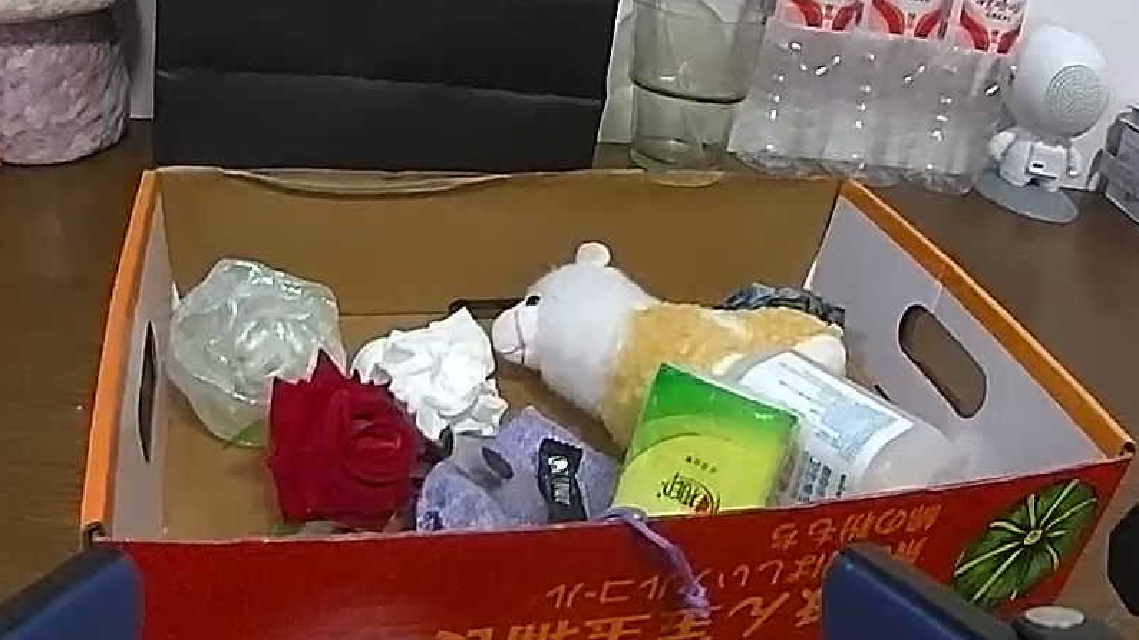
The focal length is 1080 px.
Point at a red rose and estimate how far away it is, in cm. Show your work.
Location: (342, 442)
Edges: (267, 435), (422, 449)
Size in the image = sqrt((422 - 267)**2 + (449 - 435)**2) = 156 px
Real size ~ 5.0 cm
Distance from the camera = focal length * real size / size in the image = 1080 * 5.0 / 156 = 34.6 cm
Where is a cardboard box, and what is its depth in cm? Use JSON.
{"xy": [254, 610], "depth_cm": 26.3}
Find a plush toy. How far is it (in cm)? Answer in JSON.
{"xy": [588, 325], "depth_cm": 40.8}
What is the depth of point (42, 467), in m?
0.371
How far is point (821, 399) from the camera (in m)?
0.338
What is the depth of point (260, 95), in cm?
58.6
